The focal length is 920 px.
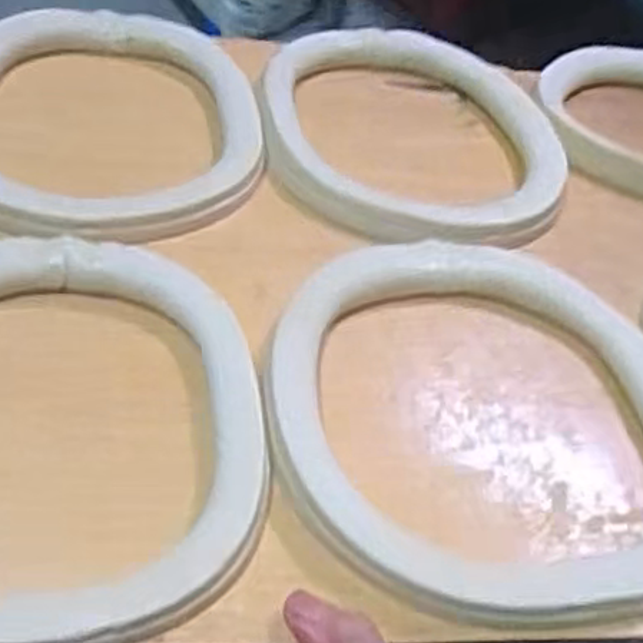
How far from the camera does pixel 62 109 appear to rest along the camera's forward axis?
0.53 metres

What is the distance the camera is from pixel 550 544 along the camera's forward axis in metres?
0.41

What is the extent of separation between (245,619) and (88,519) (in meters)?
0.08

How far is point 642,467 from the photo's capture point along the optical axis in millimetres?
443

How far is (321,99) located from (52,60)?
0.576ft

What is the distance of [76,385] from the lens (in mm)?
418

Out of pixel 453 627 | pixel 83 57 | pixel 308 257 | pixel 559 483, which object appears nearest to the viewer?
pixel 453 627

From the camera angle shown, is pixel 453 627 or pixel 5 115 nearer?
pixel 453 627

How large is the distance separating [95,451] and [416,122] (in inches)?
12.26

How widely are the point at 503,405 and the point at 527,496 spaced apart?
0.05 metres

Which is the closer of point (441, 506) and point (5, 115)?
point (441, 506)

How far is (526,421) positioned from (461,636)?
0.12 m

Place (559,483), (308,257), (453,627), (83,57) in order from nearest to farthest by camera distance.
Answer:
(453,627) < (559,483) < (308,257) < (83,57)

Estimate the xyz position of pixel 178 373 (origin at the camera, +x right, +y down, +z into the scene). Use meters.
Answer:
(-0.068, 0.024, 0.427)

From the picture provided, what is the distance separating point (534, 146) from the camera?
0.58 metres

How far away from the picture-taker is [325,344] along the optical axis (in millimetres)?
452

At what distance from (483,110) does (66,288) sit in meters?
0.30

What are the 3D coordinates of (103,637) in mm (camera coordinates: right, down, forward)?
(-84, 120, 346)

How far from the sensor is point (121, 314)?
44.3 cm

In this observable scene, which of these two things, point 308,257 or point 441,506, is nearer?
point 441,506

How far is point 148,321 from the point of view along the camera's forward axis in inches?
17.44

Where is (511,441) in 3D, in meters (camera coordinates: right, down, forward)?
(0.085, 0.055, 0.443)

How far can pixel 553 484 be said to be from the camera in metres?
0.43
